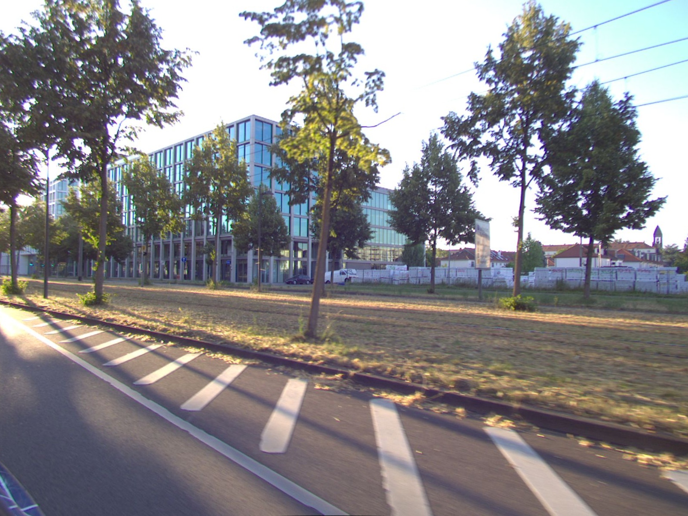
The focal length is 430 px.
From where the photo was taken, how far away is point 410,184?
31.2 metres

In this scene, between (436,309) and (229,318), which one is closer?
(229,318)

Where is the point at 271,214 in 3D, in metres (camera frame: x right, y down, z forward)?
(-7.61, -4.44, 44.58)

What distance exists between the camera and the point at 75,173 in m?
13.3

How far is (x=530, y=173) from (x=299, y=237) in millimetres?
55934

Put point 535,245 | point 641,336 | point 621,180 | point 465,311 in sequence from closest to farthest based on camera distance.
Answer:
point 641,336, point 465,311, point 621,180, point 535,245

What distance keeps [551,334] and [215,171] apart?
2287 centimetres

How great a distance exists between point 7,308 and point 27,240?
49.1m

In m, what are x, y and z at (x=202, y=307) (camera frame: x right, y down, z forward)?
(-5.11, 1.74, 15.37)

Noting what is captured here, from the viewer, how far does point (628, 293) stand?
32.7 meters

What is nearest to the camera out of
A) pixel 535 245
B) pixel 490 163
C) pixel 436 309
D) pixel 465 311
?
pixel 465 311

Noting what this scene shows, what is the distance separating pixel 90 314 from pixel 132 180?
2623 centimetres

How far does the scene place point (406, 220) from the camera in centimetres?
3255

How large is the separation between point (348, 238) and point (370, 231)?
237 centimetres

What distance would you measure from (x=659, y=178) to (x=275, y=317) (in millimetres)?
23945

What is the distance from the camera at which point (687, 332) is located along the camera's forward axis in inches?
383

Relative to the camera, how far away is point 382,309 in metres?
15.2

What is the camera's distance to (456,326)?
1026 centimetres

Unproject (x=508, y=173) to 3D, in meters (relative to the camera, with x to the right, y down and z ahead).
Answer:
(6.29, -3.12, 16.53)

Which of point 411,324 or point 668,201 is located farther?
point 668,201

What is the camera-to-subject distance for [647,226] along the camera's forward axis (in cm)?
2473

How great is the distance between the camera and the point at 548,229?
2668cm
